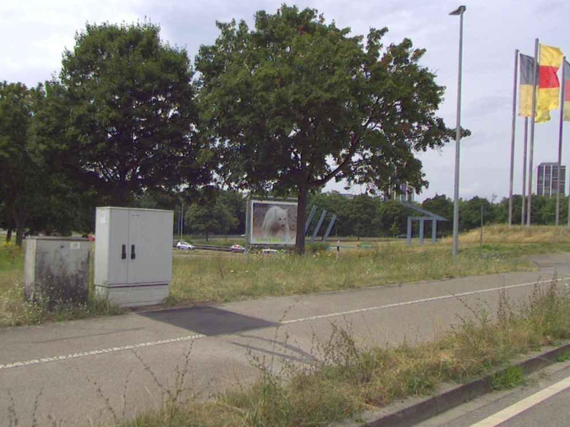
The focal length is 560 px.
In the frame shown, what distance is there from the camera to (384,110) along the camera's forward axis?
3460cm

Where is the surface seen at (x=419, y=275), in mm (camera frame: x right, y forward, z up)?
(3041, 13533, -1400)

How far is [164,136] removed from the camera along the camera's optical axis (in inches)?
1202

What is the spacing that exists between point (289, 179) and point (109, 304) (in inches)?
921

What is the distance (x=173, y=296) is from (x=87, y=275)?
4.92 feet

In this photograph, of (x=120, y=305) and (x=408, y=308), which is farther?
(x=408, y=308)

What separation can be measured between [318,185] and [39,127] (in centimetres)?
1720

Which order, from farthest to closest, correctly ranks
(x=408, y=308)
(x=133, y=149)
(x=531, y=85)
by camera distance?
(x=531, y=85) → (x=133, y=149) → (x=408, y=308)

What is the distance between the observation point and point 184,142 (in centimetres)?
3201

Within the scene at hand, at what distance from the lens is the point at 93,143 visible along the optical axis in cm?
2903

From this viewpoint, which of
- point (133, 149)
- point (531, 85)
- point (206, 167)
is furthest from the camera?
point (531, 85)

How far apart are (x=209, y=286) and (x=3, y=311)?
4.27 metres

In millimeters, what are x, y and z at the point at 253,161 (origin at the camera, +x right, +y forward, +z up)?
(-1631, 28342, 2508)

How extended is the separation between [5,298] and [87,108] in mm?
23773

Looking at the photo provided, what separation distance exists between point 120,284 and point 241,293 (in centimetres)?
257

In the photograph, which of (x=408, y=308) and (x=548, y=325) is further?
(x=408, y=308)

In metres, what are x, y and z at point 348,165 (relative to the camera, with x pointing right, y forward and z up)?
(3.42, 32.37, 2.57)

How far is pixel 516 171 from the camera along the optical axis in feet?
215

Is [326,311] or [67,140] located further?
[67,140]

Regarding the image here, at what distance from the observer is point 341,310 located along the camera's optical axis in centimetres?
855

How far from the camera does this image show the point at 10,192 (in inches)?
1488

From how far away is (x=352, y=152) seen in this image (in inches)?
1243

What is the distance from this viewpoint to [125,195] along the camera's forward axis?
32.5 metres
